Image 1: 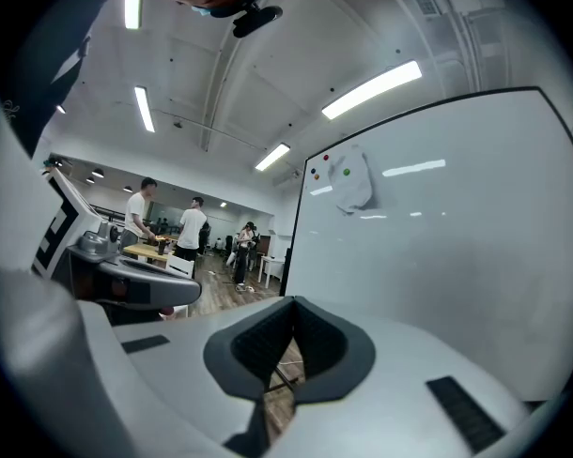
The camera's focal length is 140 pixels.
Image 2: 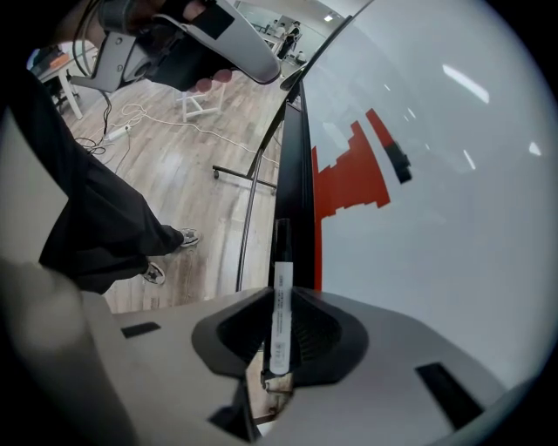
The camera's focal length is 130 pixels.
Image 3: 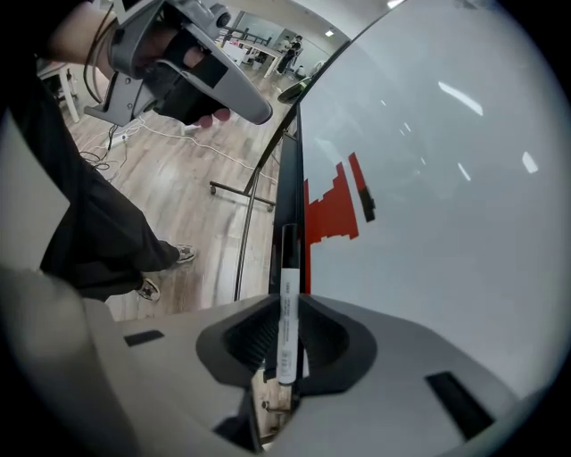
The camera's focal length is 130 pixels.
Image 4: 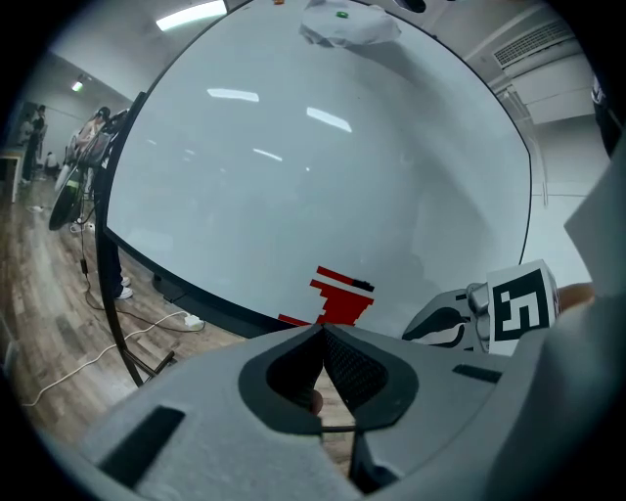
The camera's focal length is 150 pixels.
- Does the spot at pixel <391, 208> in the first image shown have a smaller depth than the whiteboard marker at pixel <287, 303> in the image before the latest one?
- Nope
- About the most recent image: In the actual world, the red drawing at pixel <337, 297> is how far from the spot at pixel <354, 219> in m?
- 0.1 m
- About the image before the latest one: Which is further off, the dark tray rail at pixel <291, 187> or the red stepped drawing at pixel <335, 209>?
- The dark tray rail
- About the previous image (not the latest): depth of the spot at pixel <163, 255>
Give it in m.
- 0.5 m
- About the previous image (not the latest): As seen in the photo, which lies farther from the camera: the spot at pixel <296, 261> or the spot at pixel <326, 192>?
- The spot at pixel <326, 192>
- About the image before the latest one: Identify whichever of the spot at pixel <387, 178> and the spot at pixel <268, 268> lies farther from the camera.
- The spot at pixel <268, 268>
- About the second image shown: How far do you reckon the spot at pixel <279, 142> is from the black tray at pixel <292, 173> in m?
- 1.5 m
